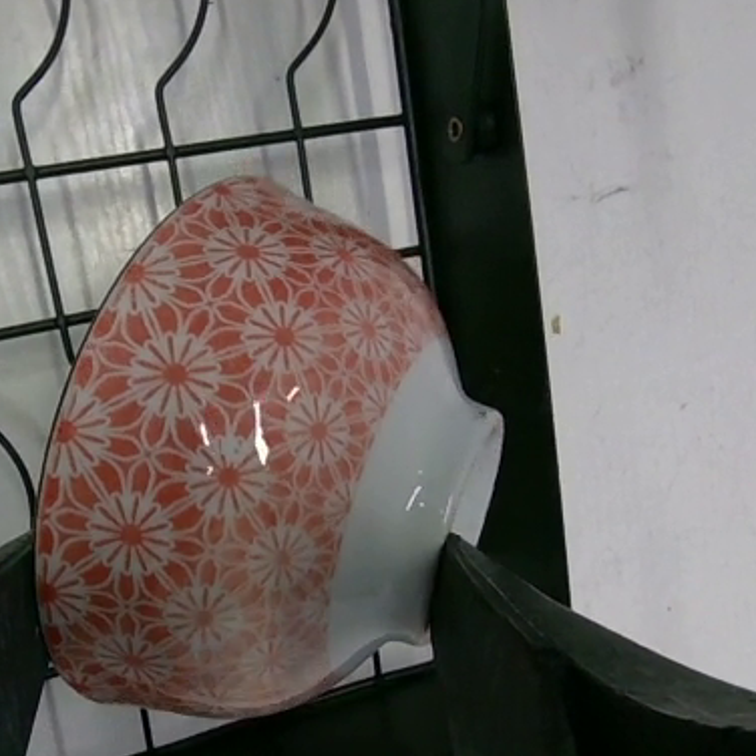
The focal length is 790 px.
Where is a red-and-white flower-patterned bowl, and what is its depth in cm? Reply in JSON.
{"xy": [268, 445], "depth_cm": 12.1}
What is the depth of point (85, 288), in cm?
22.4
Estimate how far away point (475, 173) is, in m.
0.194
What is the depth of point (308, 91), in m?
0.232
